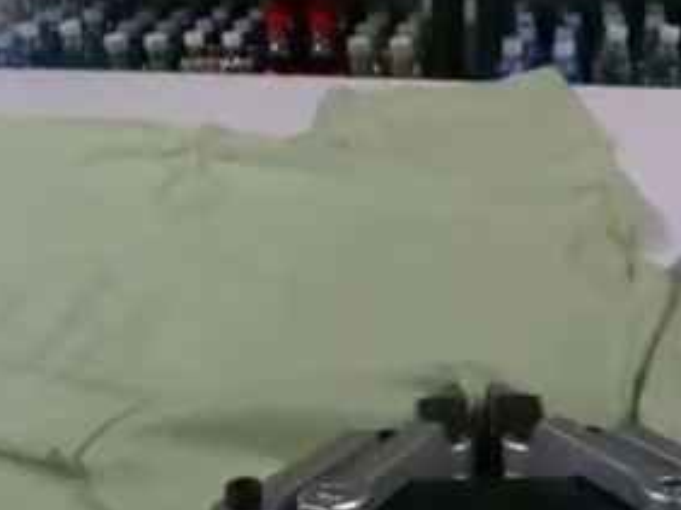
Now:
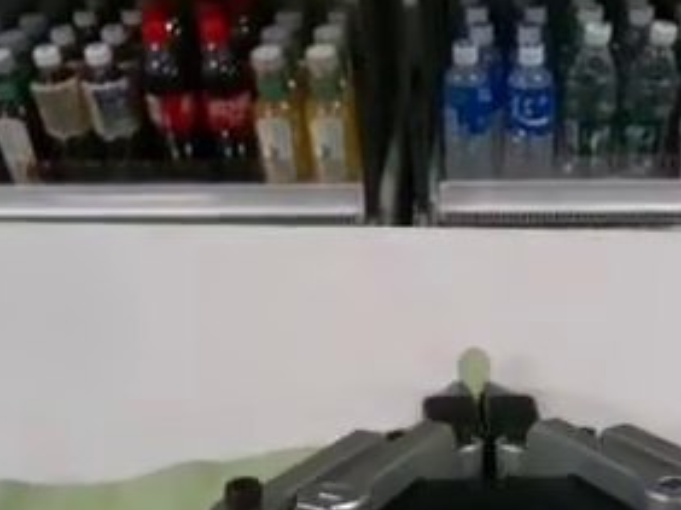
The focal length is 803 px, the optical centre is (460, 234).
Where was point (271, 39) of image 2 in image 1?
[363, 31]
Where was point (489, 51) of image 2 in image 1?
[531, 45]
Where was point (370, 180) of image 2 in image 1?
hidden
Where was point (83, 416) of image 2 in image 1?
[284, 133]
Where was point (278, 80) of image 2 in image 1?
[366, 62]
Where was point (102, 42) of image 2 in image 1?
[234, 30]
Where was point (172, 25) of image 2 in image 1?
[289, 18]
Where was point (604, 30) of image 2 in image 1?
[623, 30]
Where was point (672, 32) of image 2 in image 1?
[677, 33]
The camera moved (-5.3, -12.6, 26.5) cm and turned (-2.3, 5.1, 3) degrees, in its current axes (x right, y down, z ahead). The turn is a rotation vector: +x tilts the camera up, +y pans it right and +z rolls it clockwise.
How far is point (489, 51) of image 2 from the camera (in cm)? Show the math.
Same point in image 1: (531, 45)
Lens distortion: small
Without the rotation = (531, 45) rotated by (2.3, -5.1, -3) degrees = (449, 10)
Parallax in y = 10 - 51 = -41 px
Pixels from centre = 10 - 234 = -224 px
Depth = (focal length * move down - pixels from centre * move ahead) / parallax = (803 * (-12.6) - (-224) * 26.5) / (-41) = (-10117.8 - (-5936)) / (-41) = -4181.8 / (-41) = 102.0 cm
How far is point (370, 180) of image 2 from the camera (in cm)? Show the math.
Same point in image 1: hidden, so can't triangulate
Depth by eye ≈ 104.0 cm
